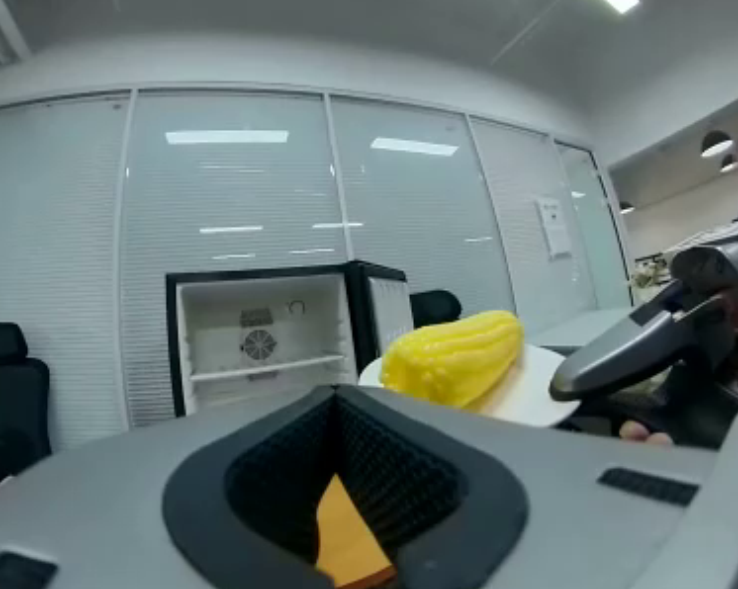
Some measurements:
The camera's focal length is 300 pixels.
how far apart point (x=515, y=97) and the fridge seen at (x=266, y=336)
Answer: 295.5cm.
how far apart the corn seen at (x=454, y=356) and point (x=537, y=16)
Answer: 376.8cm.
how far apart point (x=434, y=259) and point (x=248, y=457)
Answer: 160.9cm.
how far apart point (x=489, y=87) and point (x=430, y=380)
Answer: 288.2cm.
